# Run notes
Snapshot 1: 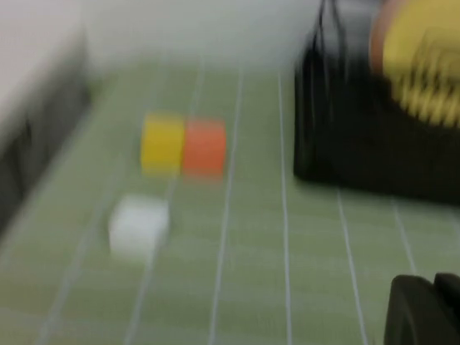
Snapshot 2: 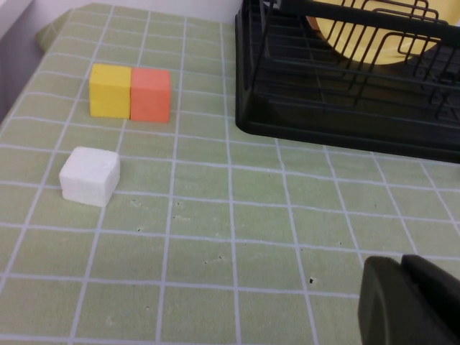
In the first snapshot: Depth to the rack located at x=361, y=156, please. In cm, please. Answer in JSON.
{"answer_cm": 44.1}

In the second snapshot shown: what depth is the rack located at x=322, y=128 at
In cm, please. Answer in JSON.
{"answer_cm": 42.5}

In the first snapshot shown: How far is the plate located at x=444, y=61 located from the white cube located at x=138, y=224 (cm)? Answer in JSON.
{"answer_cm": 40.0}

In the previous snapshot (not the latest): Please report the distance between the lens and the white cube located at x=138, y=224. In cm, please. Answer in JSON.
{"answer_cm": 35.0}

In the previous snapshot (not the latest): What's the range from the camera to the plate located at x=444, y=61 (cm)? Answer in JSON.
{"answer_cm": 56.1}

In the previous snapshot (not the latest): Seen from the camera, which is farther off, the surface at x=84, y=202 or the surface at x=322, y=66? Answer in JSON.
{"answer": "surface at x=322, y=66"}

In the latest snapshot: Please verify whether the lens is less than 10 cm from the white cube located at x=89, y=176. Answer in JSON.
{"answer": false}

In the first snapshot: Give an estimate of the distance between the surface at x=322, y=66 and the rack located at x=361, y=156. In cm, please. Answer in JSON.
{"answer_cm": 20.1}

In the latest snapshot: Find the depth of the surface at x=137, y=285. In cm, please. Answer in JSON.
{"answer_cm": 28.5}

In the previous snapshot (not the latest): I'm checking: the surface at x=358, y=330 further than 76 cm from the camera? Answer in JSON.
{"answer": false}

